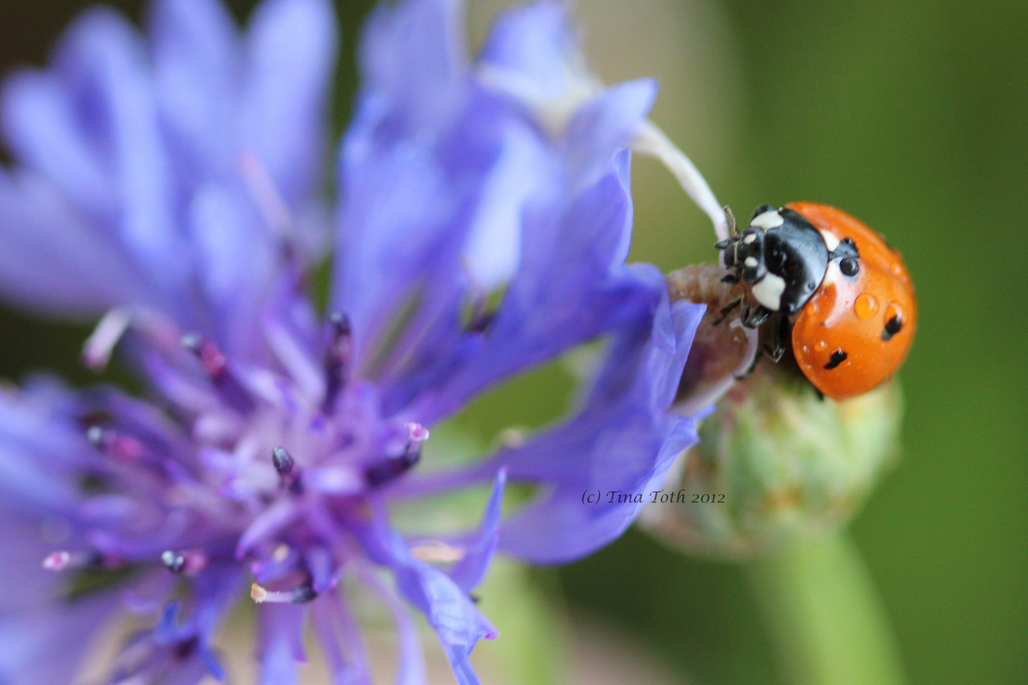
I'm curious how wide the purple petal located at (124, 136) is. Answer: Something like 0.004 metres.
